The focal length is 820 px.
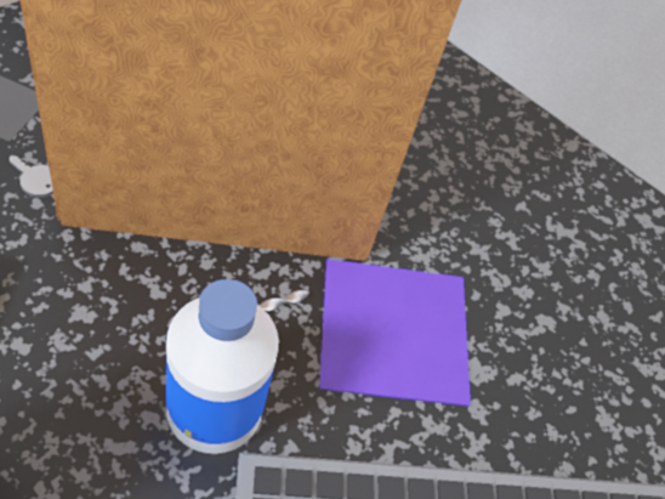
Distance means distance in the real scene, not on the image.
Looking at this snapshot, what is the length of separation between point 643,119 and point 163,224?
5.937 feet

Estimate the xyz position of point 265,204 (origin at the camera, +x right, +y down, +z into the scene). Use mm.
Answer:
(-46, -31, 562)

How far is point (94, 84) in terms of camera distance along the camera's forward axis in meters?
0.474

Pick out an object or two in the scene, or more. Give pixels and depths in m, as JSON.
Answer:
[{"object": "bottle", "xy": [219, 367], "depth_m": 0.433}, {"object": "key", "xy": [34, 179], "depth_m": 0.602}, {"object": "tile", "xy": [394, 334], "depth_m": 0.580}]

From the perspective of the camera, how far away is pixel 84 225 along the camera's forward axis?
587 mm

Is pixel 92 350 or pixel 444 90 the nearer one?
pixel 92 350

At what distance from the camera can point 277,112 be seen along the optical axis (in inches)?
19.26

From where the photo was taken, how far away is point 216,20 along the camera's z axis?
0.434m

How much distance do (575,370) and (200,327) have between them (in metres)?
0.298

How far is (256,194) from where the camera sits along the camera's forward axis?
1.818 feet

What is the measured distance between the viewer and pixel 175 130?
0.504m

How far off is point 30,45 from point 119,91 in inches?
2.10

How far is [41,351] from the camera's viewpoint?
0.531 meters

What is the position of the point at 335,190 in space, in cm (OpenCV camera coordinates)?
(0.2, -4.0, 54.8)

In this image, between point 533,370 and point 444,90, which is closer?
point 533,370

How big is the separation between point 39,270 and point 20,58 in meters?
0.208

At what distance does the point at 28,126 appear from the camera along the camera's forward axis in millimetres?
633
